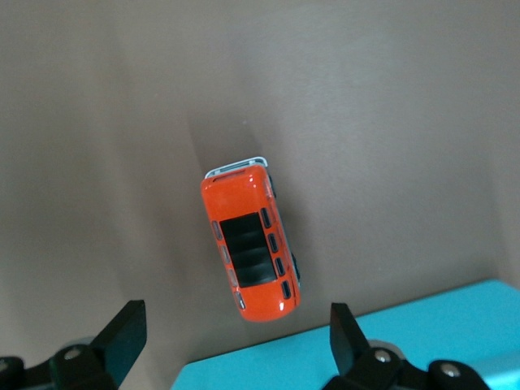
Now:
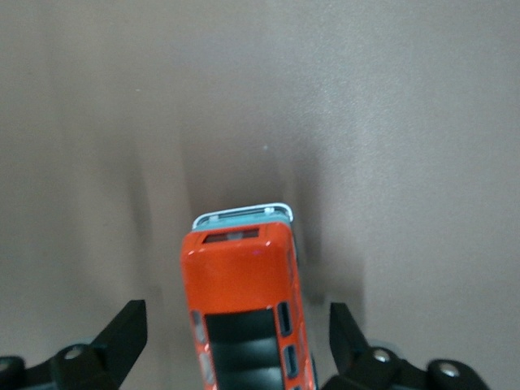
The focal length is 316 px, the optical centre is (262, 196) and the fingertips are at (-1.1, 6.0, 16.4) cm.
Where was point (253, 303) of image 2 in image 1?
[246, 210]
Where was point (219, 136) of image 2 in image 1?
[214, 118]
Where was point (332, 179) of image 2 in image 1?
[290, 138]
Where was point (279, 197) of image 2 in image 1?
[257, 154]
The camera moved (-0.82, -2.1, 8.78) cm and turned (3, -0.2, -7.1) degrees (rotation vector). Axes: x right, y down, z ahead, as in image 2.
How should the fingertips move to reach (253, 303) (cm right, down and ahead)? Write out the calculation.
Match in image 1: (246, 210)
Lens distortion: small
Without the rotation = (246, 210) rotated by (-3, 0.2, 7.1) degrees = (244, 225)
Parallax in y = 225 − 303 = -78 px
Pixels from centre = 225 − 196 = 29 px
Depth = (focal length × move down − pixels from centre × move ahead) / parallax = (316 × (-2.1) − 29 × 8.78) / (-78) = (-663.6 − 254.62) / (-78) = -918.22 / (-78) = 11.8 cm
Right of the camera = (x − centre x) × depth / focal length = (253 − 262) × 11.8 / 316 = -0.3 cm
Down from the camera = (y − centre y) × depth / focal length = (303 − 196) × 11.8 / 316 = 4.0 cm
From the fingertips = (right, down, depth) − fingertips = (-0.3, 4.0, 11.8) − (-1.1, 6.0, 16.4) = (0.8, -2.0, -4.6) cm
Would closing now pinch that exact spot? no
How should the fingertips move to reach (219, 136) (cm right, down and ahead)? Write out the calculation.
Match in image 1: (214, 118)
Lens distortion: small
Without the rotation = (214, 118) rotated by (-3, 0.2, 7.1) degrees = (225, 130)
Parallax in x = 225 − 219 = 6 px, too small to triangulate
Depth ≈ 16.2 cm
Right of the camera = (x − centre x) × depth / focal length = (219 − 262) × 16.2 / 316 = -2.2 cm
Down from the camera = (y − centre y) × depth / focal length = (136 − 196) × 16.2 / 316 = -3.1 cm
From the fingertips = (right, down, depth) − fingertips = (-2.2, -3.1, 16.2) − (-1.1, 6.0, 16.4) = (-1.1, -9.1, -0.2) cm
Would closing now pinch that exact spot? no
